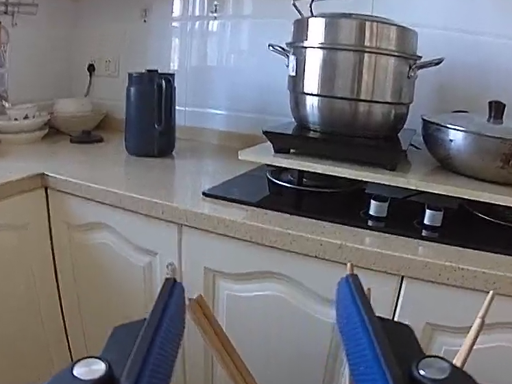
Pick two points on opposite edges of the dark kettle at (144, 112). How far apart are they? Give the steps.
True size ≈ 13.6 cm
Opposite edges: (125, 112), (175, 114)
Size in pixels = √((175 − 125)² + (114 − 112)²) = 50 px
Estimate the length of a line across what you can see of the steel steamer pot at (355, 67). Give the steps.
True size ≈ 28.1 cm
Opposite edges: (291, 39), (409, 107)
Size in pixels = √((409 − 291)² + (107 − 39)²) = 136 px
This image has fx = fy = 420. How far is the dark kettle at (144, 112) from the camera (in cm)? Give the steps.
Distance = focal length × true size ÷ size in pixels = 420 × 13.6 ÷ 50 = 114.2 cm
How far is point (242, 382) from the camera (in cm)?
22.1
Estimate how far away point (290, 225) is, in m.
0.704
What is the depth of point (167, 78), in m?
1.077
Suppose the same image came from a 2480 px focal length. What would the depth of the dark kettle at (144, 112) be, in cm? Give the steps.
Distance = focal length × true size ÷ size in pixels = 2480 × 13.6 ÷ 50 = 674.6 cm
